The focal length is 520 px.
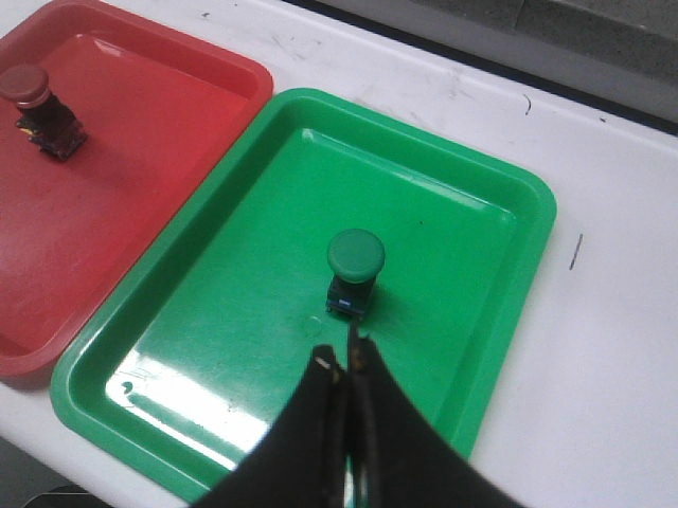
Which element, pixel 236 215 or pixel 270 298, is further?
pixel 236 215

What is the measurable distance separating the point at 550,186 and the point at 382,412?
1.401 feet

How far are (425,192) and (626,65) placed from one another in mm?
207

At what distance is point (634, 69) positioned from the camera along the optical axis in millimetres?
458

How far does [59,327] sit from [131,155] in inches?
6.84

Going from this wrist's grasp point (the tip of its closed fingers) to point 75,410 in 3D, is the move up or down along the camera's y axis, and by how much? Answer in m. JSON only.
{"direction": "down", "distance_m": 0.071}

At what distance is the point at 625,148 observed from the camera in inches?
19.17

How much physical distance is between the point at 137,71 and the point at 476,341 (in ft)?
1.32

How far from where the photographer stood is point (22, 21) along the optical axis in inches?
19.81

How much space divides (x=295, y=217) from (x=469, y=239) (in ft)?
0.48

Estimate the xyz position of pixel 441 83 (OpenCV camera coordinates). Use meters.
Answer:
(0.106, -0.159, 0.525)

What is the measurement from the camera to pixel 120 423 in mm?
332

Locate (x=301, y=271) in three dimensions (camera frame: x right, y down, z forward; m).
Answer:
(-0.027, 0.023, 0.408)

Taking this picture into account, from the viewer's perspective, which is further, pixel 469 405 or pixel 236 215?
pixel 236 215

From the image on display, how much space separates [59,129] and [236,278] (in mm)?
196

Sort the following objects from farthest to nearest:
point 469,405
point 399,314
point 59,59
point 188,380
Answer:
point 59,59 → point 399,314 → point 188,380 → point 469,405

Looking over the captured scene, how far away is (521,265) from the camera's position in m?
0.39

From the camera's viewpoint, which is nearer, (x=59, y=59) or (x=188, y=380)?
(x=188, y=380)

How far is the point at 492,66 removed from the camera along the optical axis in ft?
1.76

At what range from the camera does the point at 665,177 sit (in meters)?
0.47

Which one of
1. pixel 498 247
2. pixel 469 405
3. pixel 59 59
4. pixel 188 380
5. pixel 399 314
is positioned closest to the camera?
pixel 469 405

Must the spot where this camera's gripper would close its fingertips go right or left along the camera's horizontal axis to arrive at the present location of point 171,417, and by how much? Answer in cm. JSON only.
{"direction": "left", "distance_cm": 11.2}

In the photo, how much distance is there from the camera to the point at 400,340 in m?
0.38

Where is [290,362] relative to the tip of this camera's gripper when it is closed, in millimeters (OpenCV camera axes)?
(-35, 54, 255)

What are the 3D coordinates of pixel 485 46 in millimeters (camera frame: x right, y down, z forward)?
(148, -194, 519)

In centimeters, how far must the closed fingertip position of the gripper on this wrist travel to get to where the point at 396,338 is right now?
27.3

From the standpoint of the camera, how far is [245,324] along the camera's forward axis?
38.4cm
